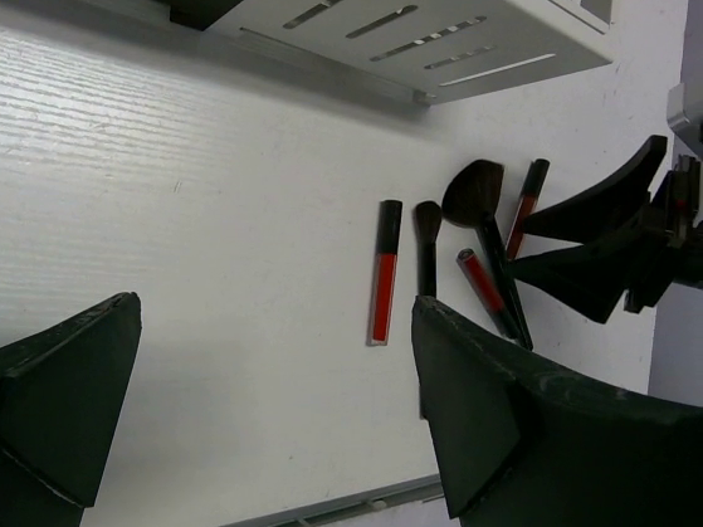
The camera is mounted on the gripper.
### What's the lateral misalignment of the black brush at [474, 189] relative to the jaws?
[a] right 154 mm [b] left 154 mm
a

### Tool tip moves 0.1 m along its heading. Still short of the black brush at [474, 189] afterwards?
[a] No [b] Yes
b

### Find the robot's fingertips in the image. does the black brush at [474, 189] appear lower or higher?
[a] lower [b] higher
b

